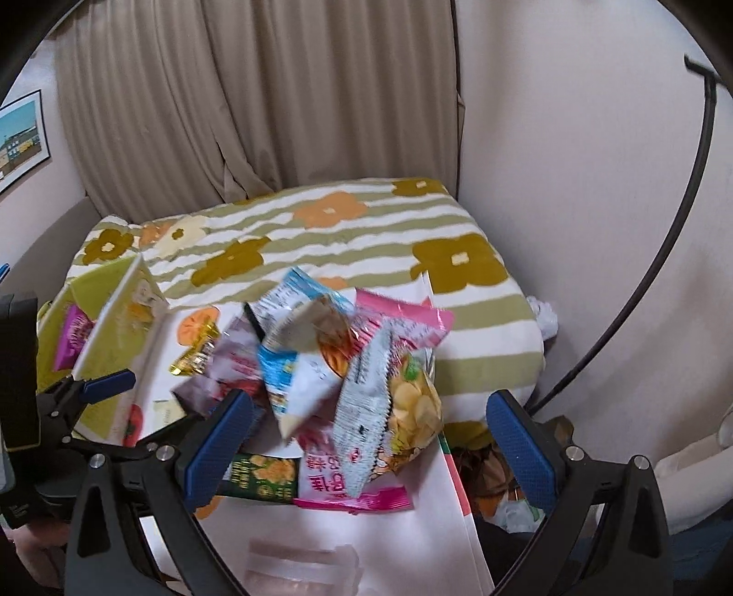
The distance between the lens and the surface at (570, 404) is 566 millimetres.
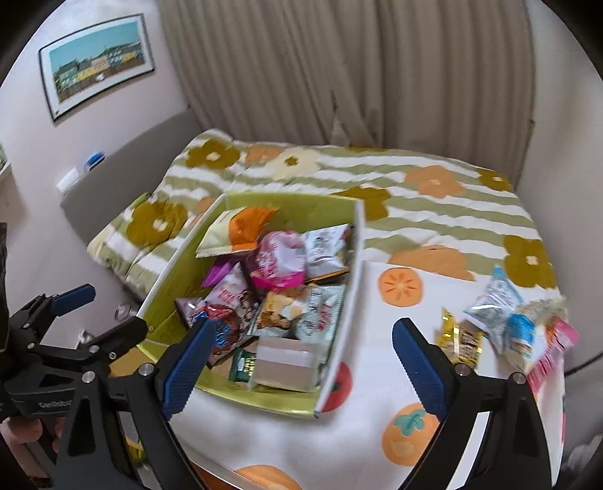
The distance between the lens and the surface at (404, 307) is 320 millimetres.
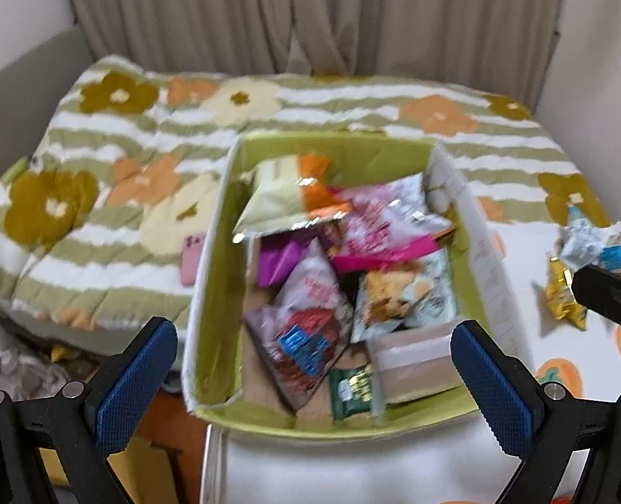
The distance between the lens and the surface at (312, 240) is 313 millimetres.
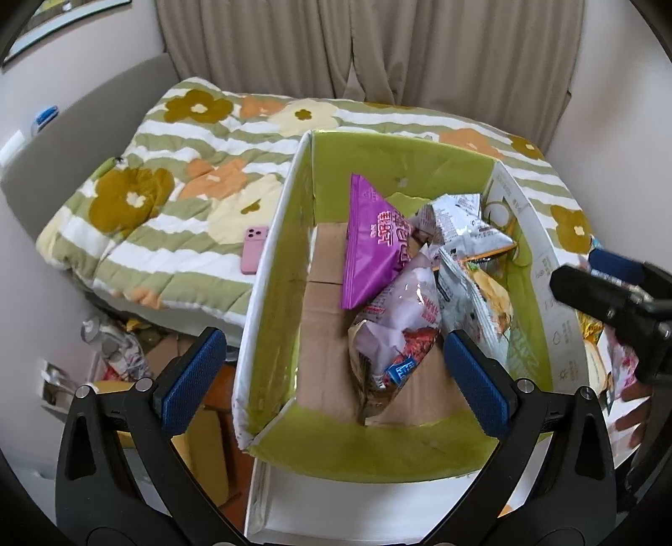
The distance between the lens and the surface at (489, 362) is 78 millimetres.
